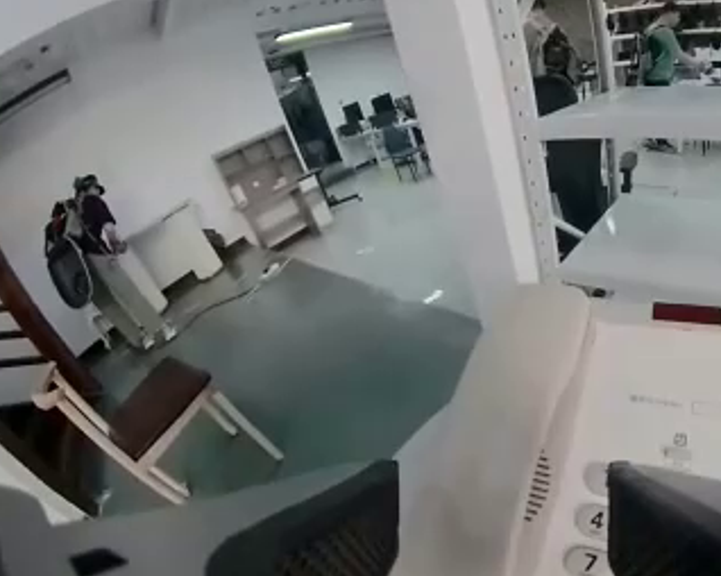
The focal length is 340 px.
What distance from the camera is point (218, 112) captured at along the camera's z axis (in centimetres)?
368.9

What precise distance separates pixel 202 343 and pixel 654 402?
263.3 centimetres

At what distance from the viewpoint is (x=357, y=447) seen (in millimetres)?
1110

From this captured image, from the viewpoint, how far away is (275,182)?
13.642ft

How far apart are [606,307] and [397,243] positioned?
293.1 cm

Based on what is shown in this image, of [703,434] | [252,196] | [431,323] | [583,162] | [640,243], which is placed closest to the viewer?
[703,434]

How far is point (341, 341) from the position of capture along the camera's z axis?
1.704 meters

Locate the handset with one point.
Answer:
(504, 470)

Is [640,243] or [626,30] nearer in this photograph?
[640,243]

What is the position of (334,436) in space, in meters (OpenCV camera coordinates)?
(-0.113, 0.514, 1.195)

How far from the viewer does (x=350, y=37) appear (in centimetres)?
513.3

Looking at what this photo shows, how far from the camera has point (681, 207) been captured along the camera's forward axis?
2.556ft

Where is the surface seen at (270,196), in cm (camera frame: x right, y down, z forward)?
(-106.4, -104.4, 414.0)

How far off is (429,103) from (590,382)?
81.8 centimetres

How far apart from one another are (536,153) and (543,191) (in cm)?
10.9

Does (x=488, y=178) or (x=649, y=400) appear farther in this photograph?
(x=488, y=178)

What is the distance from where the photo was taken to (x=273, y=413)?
1.461m

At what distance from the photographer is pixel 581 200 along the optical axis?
1172mm
